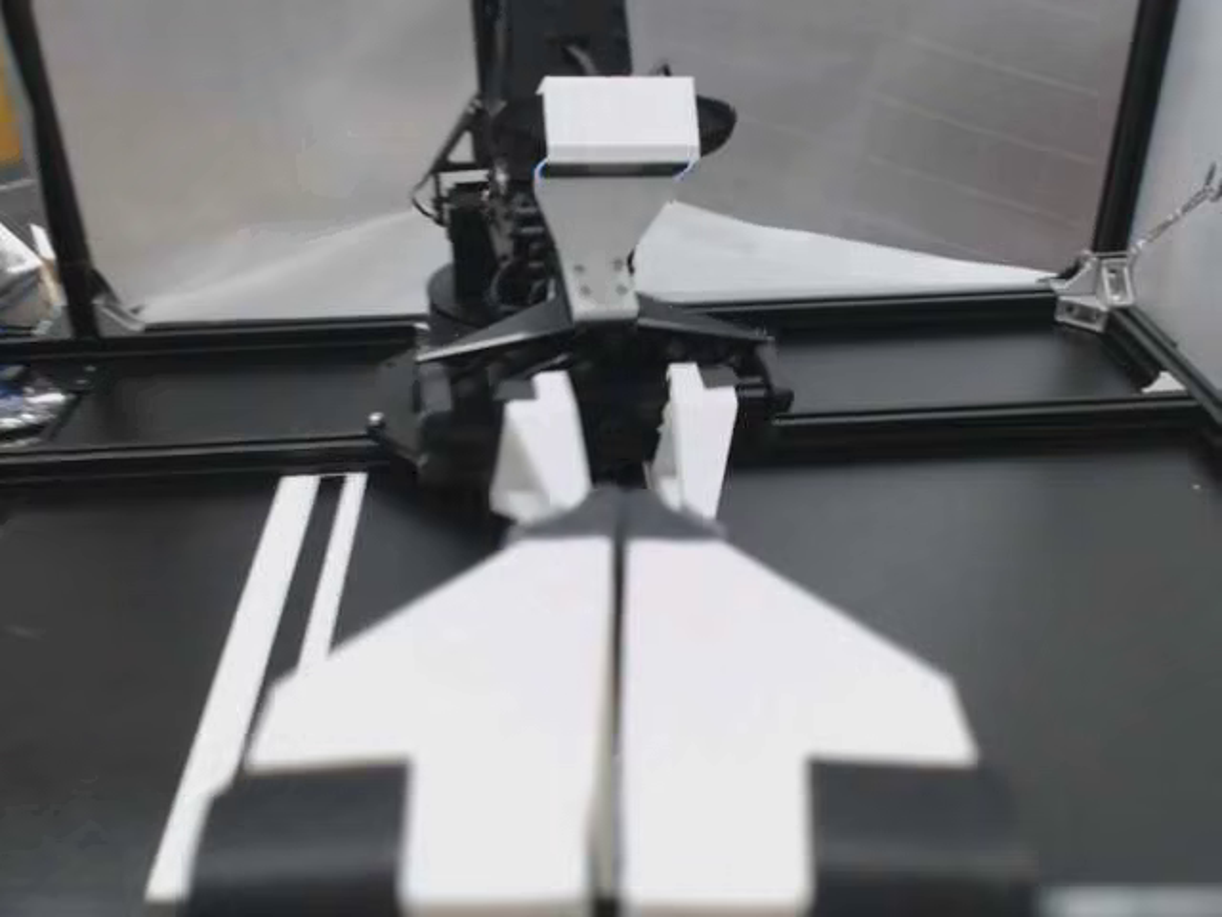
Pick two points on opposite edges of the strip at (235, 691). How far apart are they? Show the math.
Actual size ~ 2.3 cm
Endpoints: (211, 684), (257, 699)
Size in the image = sqrt((257 - 211)**2 + (699 - 684)**2) = 48 px
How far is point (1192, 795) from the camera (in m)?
0.485
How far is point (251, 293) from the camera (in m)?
0.920
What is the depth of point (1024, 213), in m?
0.980
